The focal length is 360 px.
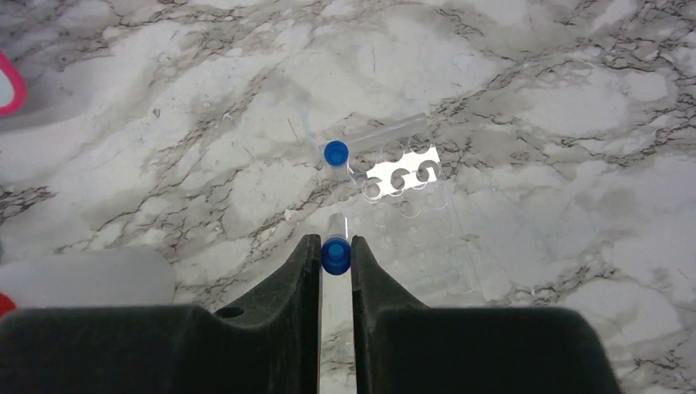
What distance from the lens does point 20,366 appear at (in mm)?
31

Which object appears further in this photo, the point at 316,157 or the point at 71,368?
the point at 316,157

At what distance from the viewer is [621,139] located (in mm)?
264

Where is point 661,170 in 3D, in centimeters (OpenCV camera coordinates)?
(23.2, -2.1, 26.1)

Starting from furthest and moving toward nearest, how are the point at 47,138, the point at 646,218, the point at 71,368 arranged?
the point at 47,138
the point at 646,218
the point at 71,368

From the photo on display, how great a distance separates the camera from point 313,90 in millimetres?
276

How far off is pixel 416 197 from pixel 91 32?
294 mm

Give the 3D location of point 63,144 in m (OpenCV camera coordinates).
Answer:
(-0.229, -0.043, 0.281)

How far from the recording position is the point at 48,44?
28.7cm

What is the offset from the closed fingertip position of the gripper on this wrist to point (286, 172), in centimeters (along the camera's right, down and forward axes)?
(-4.3, -3.9, 12.3)

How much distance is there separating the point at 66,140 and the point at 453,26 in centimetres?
31.9

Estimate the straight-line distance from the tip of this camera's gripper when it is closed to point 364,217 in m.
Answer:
0.12

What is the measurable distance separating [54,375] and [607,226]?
0.32m

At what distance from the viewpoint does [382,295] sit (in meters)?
0.09

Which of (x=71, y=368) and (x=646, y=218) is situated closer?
(x=71, y=368)

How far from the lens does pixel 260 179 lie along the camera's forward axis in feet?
0.90

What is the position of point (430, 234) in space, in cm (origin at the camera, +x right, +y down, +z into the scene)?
(6.0, 2.6, 26.5)

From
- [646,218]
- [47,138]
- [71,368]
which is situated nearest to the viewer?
[71,368]

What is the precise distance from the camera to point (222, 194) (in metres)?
0.27

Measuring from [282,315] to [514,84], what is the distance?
268mm

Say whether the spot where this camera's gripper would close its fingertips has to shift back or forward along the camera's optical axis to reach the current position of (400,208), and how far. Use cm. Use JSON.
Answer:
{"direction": "forward", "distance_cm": 11.8}

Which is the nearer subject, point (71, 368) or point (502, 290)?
point (71, 368)

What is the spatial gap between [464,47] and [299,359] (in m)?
0.27

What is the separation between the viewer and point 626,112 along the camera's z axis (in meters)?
0.27

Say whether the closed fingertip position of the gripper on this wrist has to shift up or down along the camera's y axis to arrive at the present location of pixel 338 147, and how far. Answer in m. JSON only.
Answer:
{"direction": "up", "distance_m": 0.046}

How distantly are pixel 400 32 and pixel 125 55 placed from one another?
0.22m

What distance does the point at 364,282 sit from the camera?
0.09m
